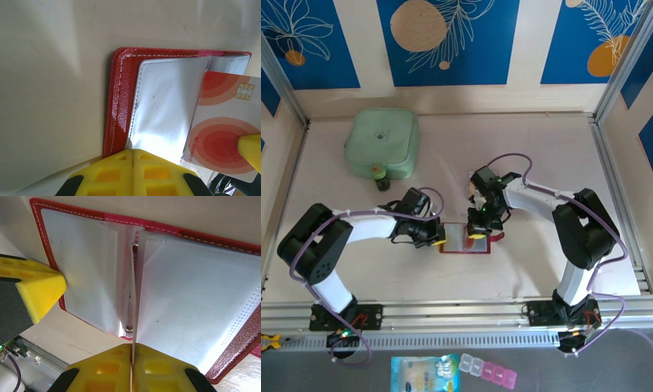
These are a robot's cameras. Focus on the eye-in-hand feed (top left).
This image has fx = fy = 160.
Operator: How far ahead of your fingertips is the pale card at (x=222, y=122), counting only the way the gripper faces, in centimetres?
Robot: 3.1 centimetres
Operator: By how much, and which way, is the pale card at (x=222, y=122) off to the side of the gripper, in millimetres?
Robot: right: 67 millimetres
